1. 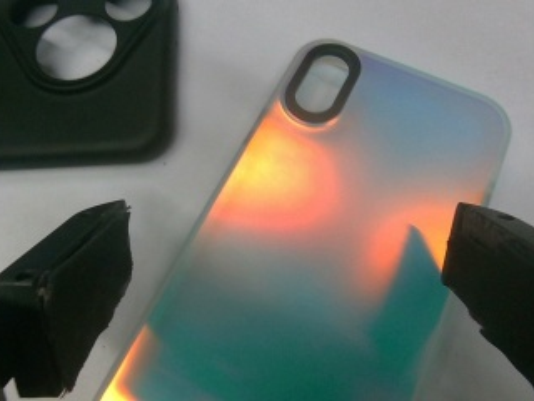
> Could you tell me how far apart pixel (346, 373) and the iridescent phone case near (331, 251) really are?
about 1.4 in
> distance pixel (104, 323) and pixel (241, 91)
about 3.5 in
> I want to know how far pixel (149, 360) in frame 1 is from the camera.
about 4.0 in
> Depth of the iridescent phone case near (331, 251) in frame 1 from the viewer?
about 4.4 in
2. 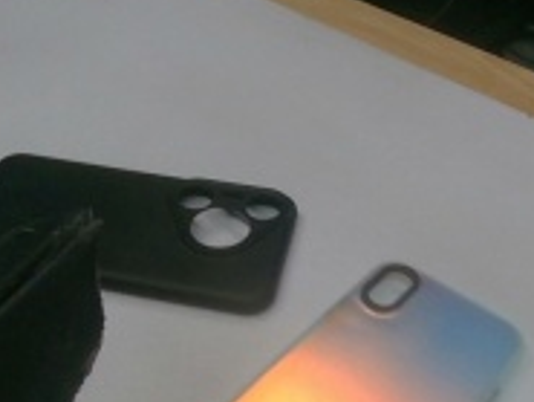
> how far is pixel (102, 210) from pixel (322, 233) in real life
about 4.3 in
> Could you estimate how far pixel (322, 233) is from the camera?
about 12.5 in
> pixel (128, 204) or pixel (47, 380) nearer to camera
pixel (47, 380)
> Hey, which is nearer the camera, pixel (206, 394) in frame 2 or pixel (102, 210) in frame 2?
pixel (206, 394) in frame 2
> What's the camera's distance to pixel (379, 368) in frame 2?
about 10.0 in
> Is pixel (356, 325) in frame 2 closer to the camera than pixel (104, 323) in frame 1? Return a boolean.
false
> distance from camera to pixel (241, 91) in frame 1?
about 5.1 in
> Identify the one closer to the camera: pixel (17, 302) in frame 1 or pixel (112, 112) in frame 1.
pixel (17, 302) in frame 1
